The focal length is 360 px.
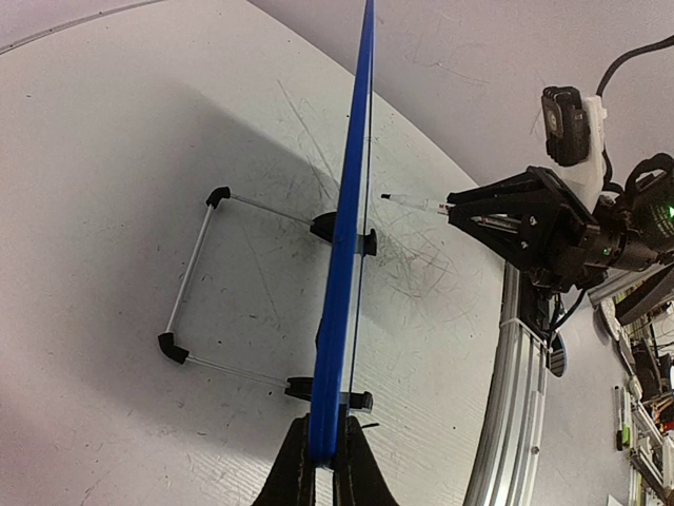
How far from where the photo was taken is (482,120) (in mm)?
577

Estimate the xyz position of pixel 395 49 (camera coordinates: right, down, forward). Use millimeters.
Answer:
(119, -349, 562)

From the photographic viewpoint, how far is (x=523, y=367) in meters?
0.41

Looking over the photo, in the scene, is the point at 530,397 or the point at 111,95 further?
the point at 530,397

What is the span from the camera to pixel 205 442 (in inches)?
8.40

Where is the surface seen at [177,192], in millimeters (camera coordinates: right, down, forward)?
(-135, -48, 300)

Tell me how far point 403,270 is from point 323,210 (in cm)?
11.3

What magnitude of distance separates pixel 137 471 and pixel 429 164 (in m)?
0.55

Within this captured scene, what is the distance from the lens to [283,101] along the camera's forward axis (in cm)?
44.7

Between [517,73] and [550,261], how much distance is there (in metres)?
0.43

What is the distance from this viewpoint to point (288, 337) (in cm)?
28.8

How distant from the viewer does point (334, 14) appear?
1.838ft

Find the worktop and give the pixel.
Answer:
(127,127)

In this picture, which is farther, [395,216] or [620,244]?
[395,216]

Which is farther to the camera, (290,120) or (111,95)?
(290,120)

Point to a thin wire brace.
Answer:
(192, 269)

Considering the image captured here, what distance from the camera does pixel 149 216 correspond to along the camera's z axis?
27.5cm

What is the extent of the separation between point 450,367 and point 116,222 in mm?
357

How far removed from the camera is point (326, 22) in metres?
0.57
